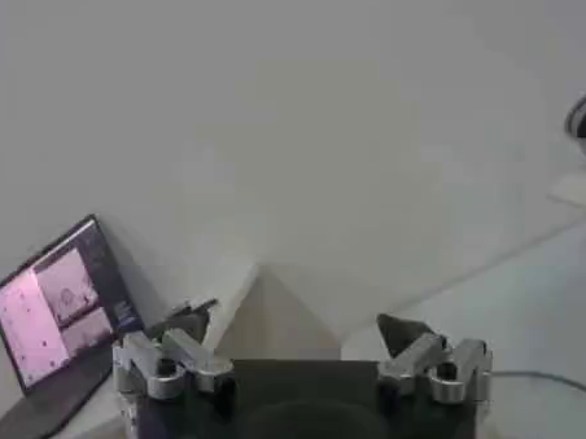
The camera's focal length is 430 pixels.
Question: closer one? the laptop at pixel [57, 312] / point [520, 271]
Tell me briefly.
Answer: I'd say point [520, 271].

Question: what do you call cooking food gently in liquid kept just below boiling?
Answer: simmering

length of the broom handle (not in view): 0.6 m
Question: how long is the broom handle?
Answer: the broom handle is 0.6 m long.

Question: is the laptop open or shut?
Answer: the laptop is open.

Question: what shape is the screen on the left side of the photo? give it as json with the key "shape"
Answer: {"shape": "rectangle"}

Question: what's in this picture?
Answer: a robot gripper with two metal-and-black fingers is at the bottom, with a lit-up laptop on the left and pale, mostly plain surfaces behind.

